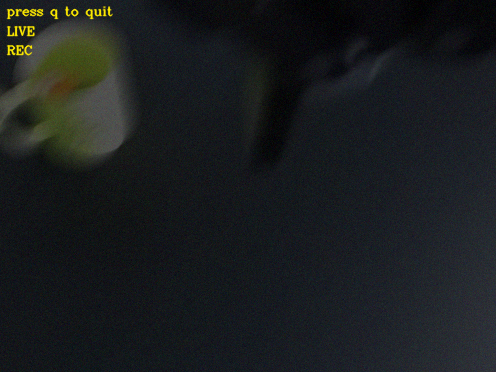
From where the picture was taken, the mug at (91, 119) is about 65.4 centimeters away.
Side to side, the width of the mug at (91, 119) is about 10.1 centimeters.
